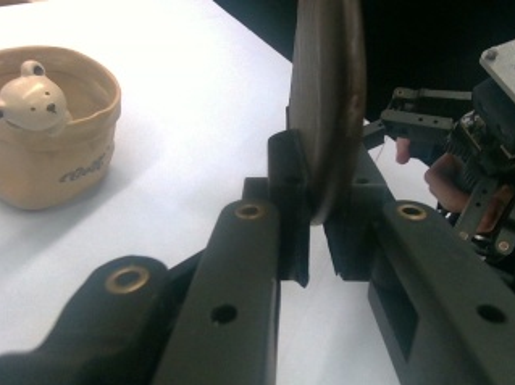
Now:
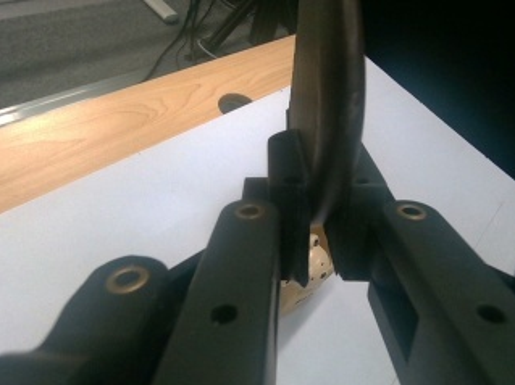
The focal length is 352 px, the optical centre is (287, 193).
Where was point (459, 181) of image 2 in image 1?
[284, 96]
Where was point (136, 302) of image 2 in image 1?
on the gripper
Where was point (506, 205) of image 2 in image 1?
hidden
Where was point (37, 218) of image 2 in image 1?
out of view
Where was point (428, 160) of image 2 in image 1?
[253, 77]
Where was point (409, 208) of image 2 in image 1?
on the gripper
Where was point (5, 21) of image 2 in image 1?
out of view
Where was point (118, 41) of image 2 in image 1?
out of view
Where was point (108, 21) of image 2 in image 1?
out of view
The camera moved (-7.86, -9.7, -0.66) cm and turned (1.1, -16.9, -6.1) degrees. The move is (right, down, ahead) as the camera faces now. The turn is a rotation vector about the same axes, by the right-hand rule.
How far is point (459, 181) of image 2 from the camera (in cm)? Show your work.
In image 1: (284, 96)
Lens distortion: small
Corrected for the turn = (284, 96) rotated by (-1.1, 16.9, 6.1) degrees = (401, 105)
Shift in y = 105 - 181 = -76 px
Pixels from centre = 105 - 193 = -88 px
Depth = (focal length × move down - pixels from centre × move ahead) / shift = (352 × (-9.7) - (-88) × (-0.66)) / (-76) = (-3414.4 - 58.08) / (-76) = -3472.48 / (-76) = 45.7 cm
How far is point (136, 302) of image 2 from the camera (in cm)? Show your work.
In image 1: it moves with the camera, so can't triangulate
Depth ≈ 5.8 cm
